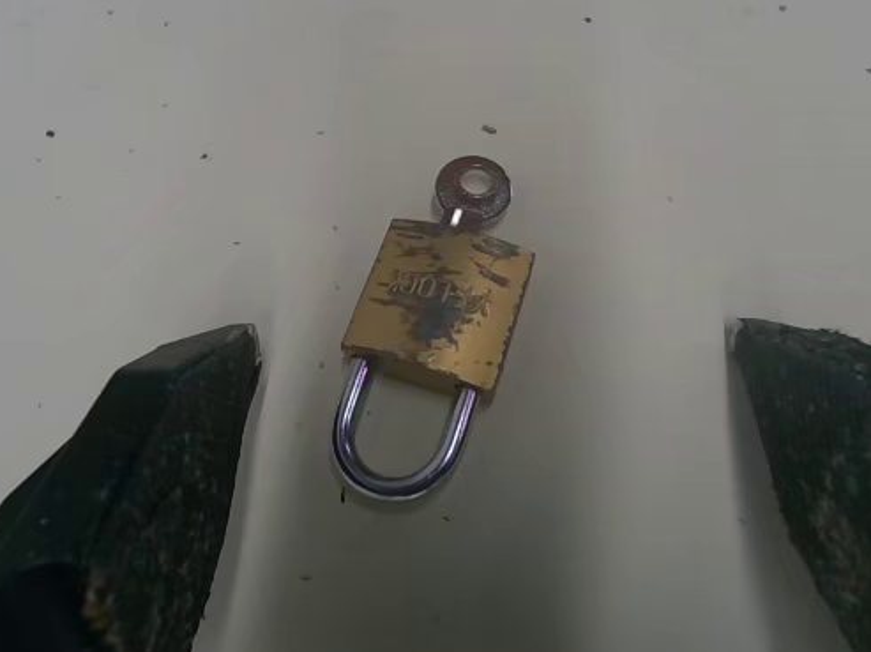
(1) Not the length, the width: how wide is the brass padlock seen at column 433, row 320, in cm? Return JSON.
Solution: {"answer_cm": 2.3}
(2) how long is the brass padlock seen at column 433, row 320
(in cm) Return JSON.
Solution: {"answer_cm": 5.7}
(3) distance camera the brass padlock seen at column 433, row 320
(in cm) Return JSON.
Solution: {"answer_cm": 10.0}
